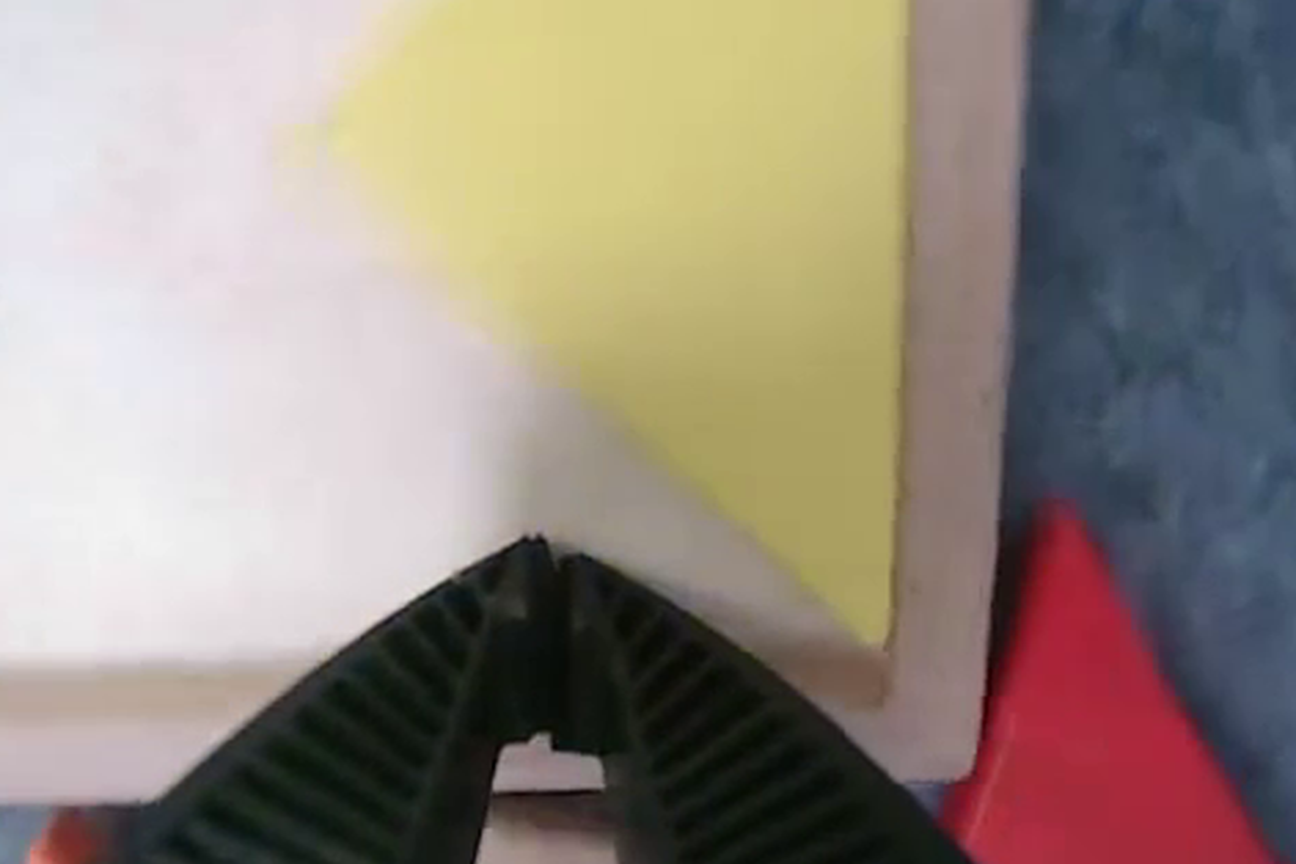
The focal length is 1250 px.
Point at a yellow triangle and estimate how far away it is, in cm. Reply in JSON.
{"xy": [681, 138], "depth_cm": 10.6}
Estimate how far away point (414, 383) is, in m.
0.115
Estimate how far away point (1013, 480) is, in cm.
11.6
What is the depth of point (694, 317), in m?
0.111
